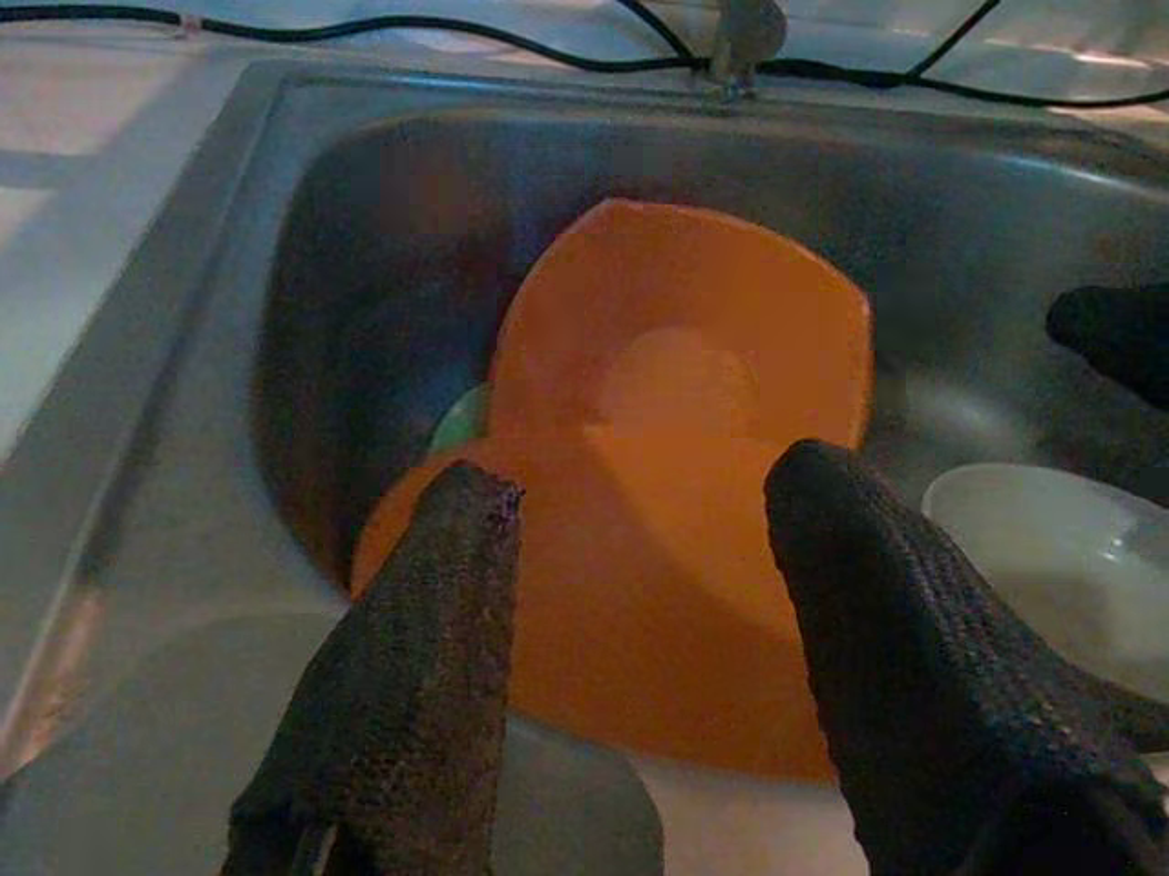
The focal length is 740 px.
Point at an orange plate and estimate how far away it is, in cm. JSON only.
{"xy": [687, 318], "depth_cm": 39.7}
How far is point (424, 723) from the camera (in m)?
0.060
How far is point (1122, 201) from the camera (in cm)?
40.6
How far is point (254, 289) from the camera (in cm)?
19.3
